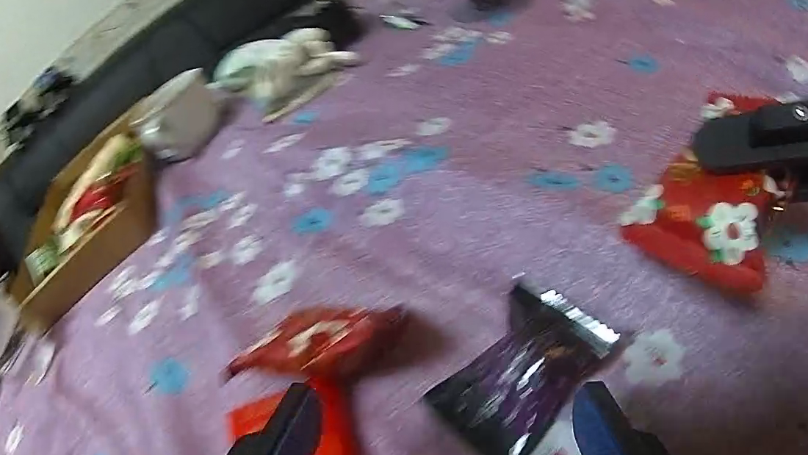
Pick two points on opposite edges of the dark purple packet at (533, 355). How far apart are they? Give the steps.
True size ≈ 6.3 cm
Edge pixels: (462, 440), (576, 305)
Apparent size = √((576 - 462)² + (440 - 305)²) = 177 px
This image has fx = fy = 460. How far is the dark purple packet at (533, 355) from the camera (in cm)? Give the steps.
Depth = focal length · true size / apparent size = 460 · 6.3 / 177 = 16.4 cm
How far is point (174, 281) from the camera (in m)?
0.263
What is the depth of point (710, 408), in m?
0.130
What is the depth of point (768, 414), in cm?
12.1
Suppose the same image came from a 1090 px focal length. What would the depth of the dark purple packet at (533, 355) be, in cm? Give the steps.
Depth = focal length · true size / apparent size = 1090 · 6.3 / 177 = 38.8 cm
